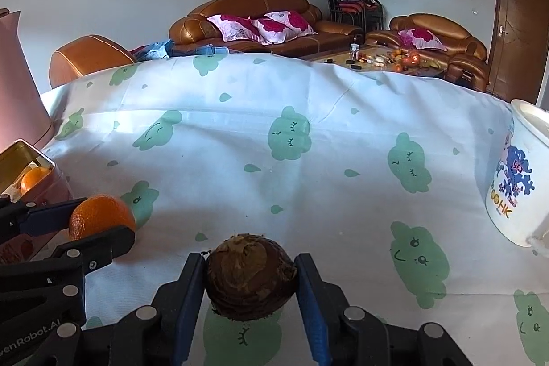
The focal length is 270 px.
From the viewpoint of this photo, the small brown fruit near (250, 278) is 10.4 cm away.
For the small brown fruit near (250, 278), the width is 3.8 cm.
